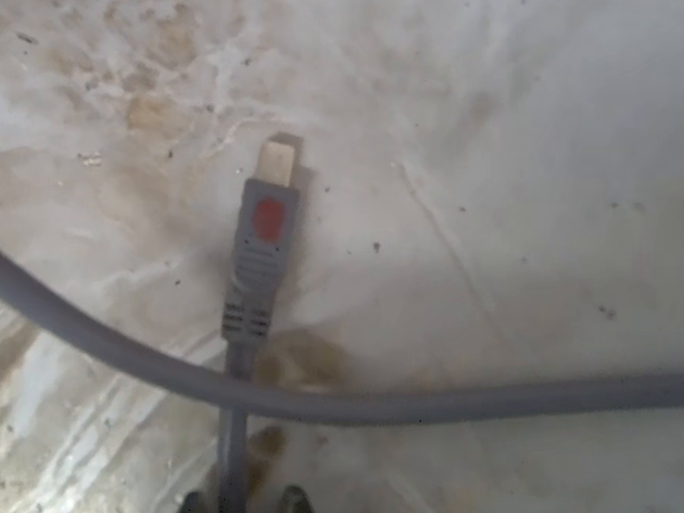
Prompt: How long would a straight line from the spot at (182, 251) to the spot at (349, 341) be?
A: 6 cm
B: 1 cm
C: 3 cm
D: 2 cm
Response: C

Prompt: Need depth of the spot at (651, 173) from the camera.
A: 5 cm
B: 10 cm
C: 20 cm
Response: B

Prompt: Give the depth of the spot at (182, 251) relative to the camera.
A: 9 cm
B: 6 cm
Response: A

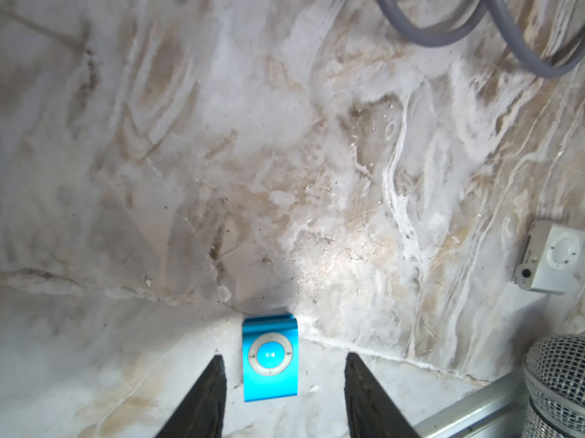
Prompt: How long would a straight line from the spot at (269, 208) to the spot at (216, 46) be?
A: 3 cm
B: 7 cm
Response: B

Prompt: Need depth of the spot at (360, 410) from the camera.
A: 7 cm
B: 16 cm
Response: A

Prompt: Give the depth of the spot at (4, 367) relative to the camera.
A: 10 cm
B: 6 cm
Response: A

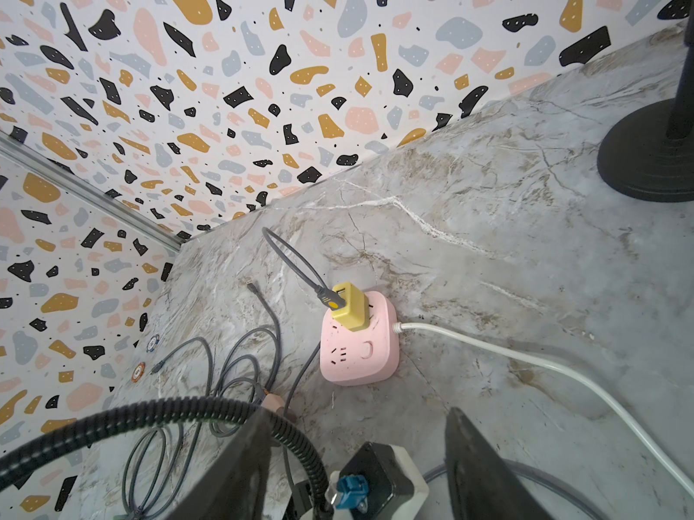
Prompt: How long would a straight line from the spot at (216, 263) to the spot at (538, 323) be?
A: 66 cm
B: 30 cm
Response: A

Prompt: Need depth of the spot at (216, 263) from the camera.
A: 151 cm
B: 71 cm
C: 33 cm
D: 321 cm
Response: B

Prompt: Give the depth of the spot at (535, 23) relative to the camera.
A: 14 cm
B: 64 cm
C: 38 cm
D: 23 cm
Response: C

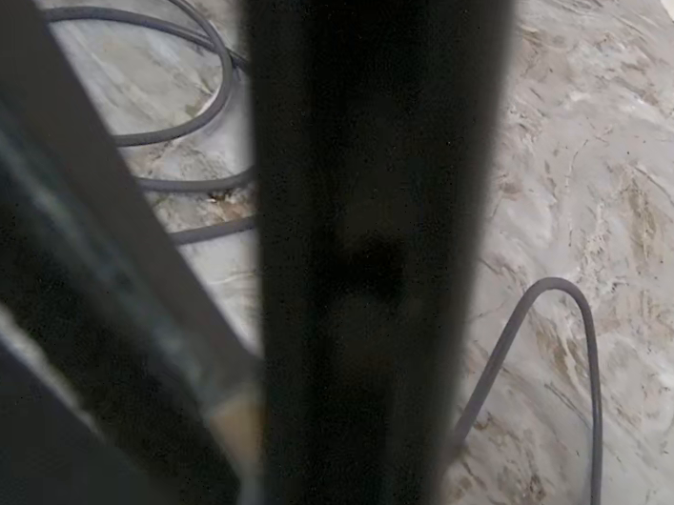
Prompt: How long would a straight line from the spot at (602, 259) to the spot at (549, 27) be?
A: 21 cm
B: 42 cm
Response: A

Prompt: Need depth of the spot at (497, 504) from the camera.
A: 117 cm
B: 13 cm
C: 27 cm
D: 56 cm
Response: C

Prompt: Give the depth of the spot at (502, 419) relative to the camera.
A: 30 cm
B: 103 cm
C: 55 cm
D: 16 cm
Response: A

